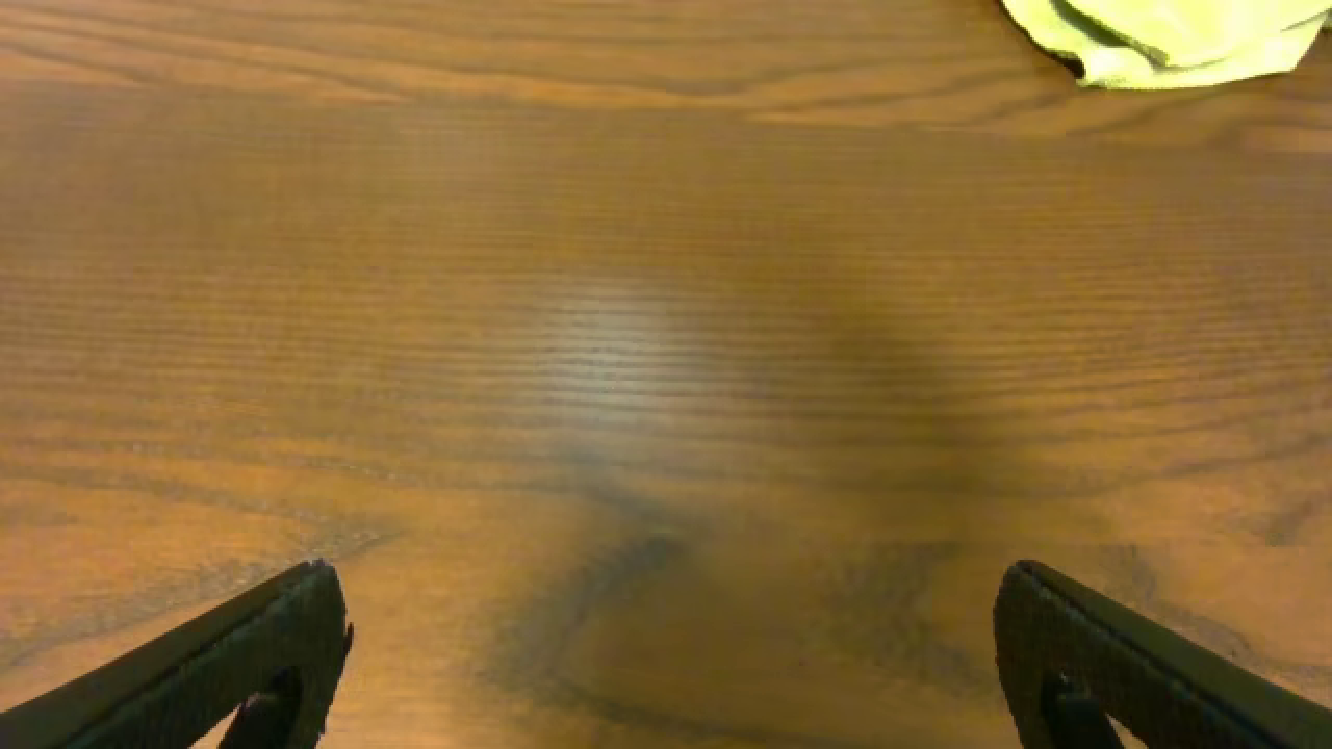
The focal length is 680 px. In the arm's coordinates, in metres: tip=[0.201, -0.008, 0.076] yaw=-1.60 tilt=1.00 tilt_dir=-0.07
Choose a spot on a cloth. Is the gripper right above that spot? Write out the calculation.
Cloth: pixel (1145, 42)
Going straight down, the gripper lands at: (640, 699)
Error right in the picture ≈ 0.228 m
Error up in the picture ≈ 0.276 m
Picture right, in the arm's axes = (cos(yaw), sin(yaw)) = (cos(-1.60), sin(-1.60)) = (-0.029, -1.000)
Picture up, in the arm's axes = (-sin(yaw), cos(yaw)) = (1.000, -0.029)
Move = error right × picture right + error up × picture up = 0.228 × (-0.029, -1.000) + 0.276 × (1.000, -0.029) = (0.269, -0.236) m
Target = tip + move = (0.201, -0.008) + (0.269, -0.236) = (0.470, -0.244) m
Length of the move = √(0.269² + (-0.236)²) = 0.358 m
Lined up (within 0.02 m)? 0.358 ≥ 0.02, so no
